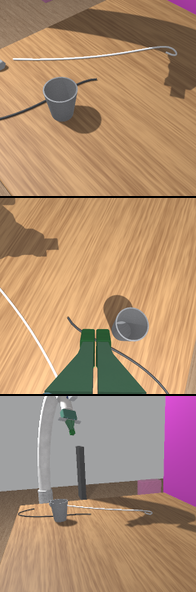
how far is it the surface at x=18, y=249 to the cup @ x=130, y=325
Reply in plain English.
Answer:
They're about 0.359 m apart.
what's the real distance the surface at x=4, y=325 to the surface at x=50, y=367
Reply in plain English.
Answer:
Best guess: 0.147 m.
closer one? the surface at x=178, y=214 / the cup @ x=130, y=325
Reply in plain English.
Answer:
The cup @ x=130, y=325 is closest.
